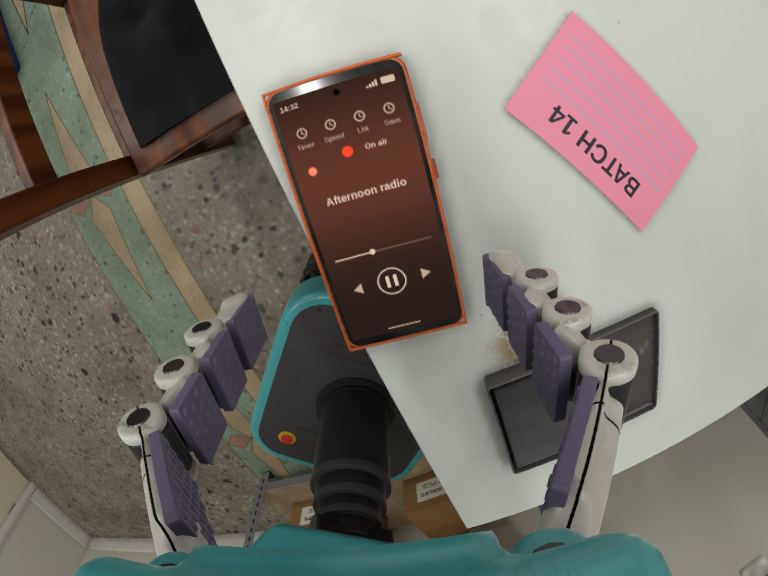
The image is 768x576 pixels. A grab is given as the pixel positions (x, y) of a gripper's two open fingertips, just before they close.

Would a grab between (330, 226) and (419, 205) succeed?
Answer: No

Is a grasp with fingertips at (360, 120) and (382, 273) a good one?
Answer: No

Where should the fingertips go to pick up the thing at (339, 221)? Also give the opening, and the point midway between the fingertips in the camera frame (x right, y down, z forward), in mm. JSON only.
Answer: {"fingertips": [[298, 233], [450, 192]], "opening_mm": 90, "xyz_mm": [-6, -43, 223]}

